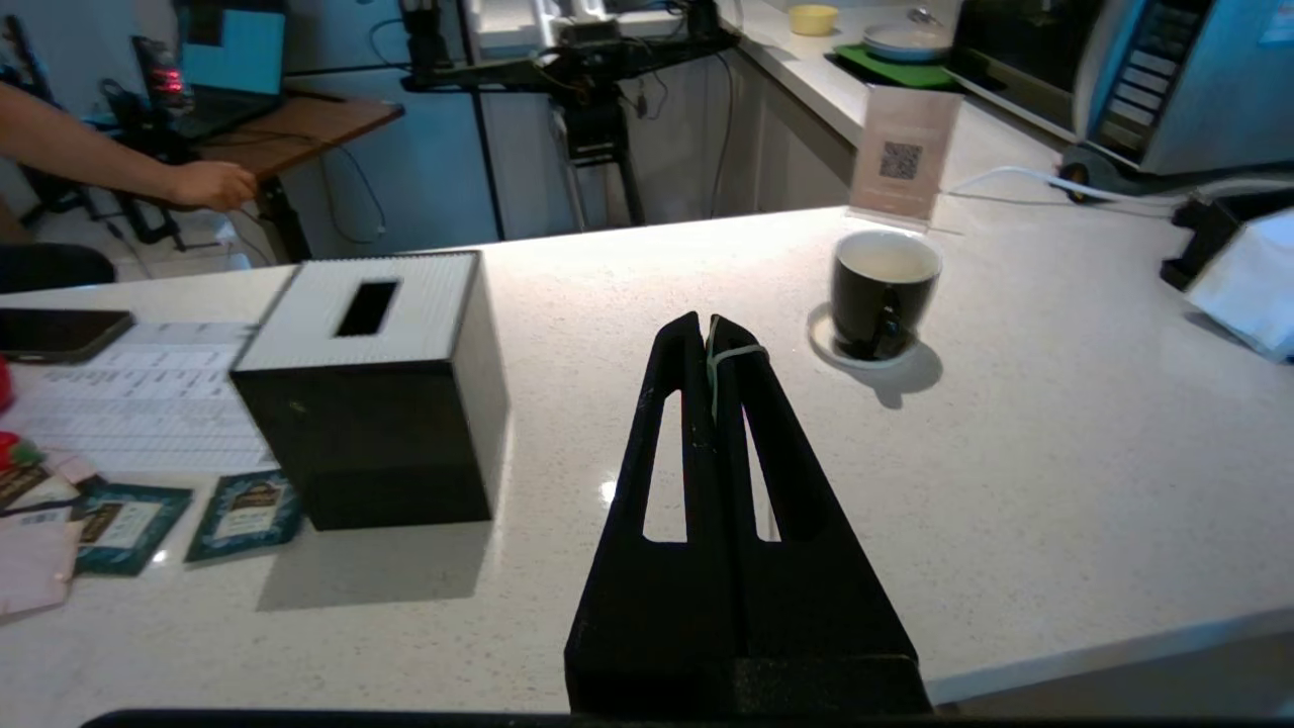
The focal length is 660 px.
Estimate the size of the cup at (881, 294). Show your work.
Real size ≈ 12.1 cm
Opposite edges: (868, 361), (894, 232)
Size in pixels = √((894 − 868)² + (361 − 232)²) = 132 px
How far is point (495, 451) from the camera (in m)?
0.49
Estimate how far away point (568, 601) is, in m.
0.42
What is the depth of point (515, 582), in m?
0.43
